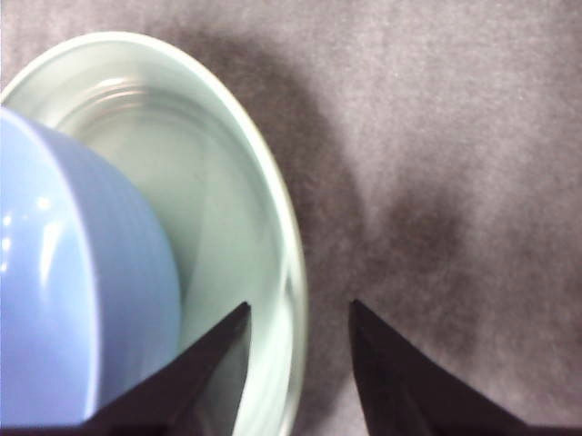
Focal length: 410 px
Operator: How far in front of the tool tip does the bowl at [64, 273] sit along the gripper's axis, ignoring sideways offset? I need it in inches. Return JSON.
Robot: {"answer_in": 1.8}
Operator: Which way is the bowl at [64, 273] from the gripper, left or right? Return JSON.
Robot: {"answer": "left"}
